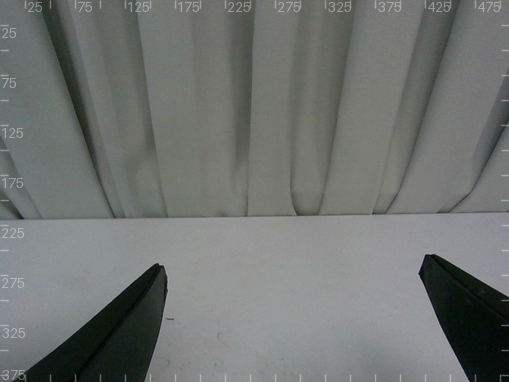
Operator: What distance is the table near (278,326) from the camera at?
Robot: 37.8 cm
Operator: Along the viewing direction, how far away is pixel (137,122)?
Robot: 46.2 cm
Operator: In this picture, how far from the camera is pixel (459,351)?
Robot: 8.5 cm
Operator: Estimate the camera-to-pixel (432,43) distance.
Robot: 41.2 cm
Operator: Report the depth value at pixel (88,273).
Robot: 45.7 cm
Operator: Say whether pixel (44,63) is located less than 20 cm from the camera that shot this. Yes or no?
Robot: no
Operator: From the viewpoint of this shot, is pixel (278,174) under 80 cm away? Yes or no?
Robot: yes
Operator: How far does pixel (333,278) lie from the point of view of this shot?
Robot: 44.8 cm
